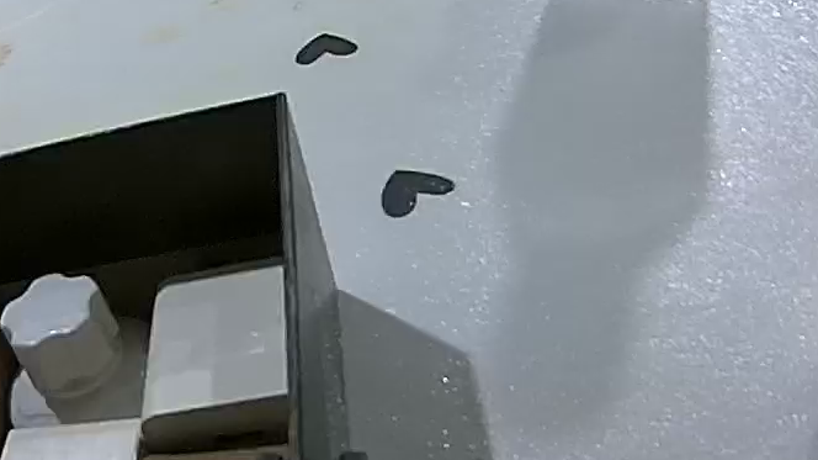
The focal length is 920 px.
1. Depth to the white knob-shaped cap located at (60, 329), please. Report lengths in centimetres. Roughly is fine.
roughly 23 cm
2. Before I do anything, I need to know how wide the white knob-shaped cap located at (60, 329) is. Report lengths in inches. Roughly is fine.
roughly 1 in
